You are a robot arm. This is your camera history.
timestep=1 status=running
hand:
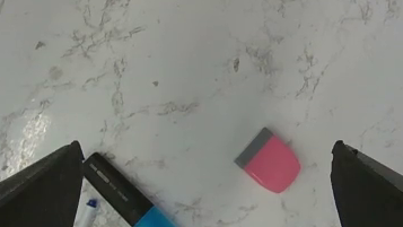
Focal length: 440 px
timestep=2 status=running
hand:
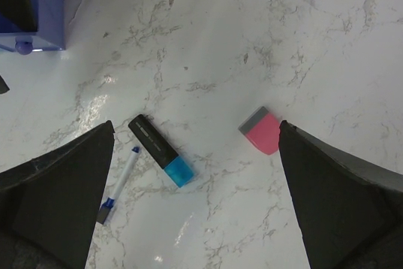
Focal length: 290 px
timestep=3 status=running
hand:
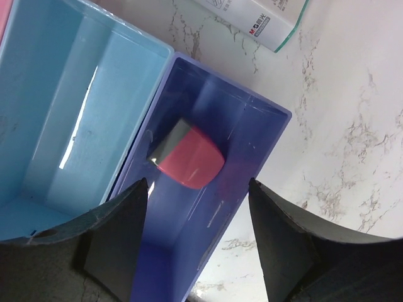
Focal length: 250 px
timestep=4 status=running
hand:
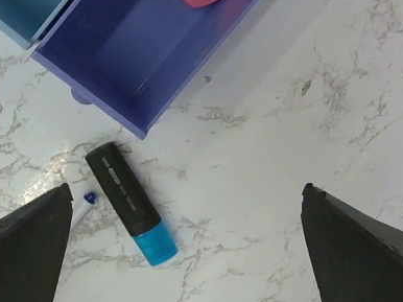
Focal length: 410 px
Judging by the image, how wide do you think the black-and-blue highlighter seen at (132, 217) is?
2.6 cm.
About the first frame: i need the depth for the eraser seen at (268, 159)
40.3 cm.
